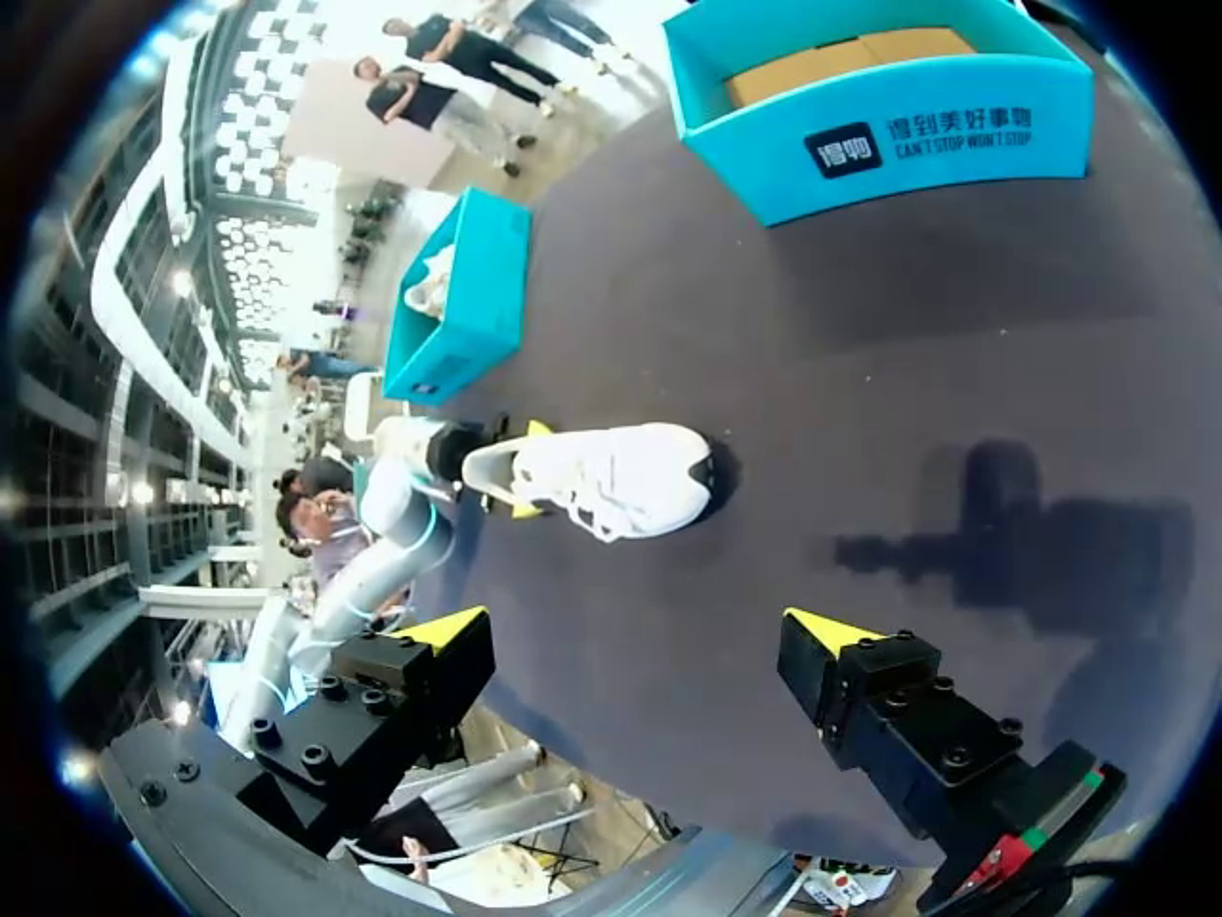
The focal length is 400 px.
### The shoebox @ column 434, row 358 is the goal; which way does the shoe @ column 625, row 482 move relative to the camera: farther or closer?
farther

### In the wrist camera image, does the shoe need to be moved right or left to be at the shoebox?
left

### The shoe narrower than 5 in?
yes

